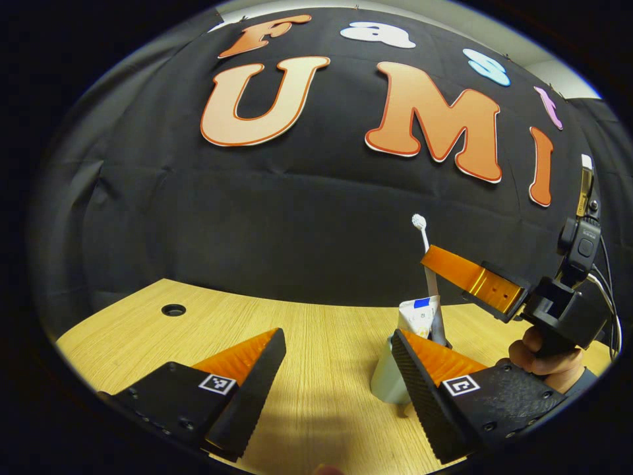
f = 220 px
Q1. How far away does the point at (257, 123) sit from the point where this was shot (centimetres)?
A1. Approximately 40.9 cm.

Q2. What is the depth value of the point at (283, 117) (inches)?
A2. Roughly 15.9 in from the viewpoint.

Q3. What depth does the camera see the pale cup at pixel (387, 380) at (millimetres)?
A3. It's roughly 203 mm from the lens.

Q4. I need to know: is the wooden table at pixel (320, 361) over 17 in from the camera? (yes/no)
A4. no

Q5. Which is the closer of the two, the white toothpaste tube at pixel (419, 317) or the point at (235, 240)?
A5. The nearer one is the white toothpaste tube at pixel (419, 317).

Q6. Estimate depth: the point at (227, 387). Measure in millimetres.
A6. It's 64 mm away.

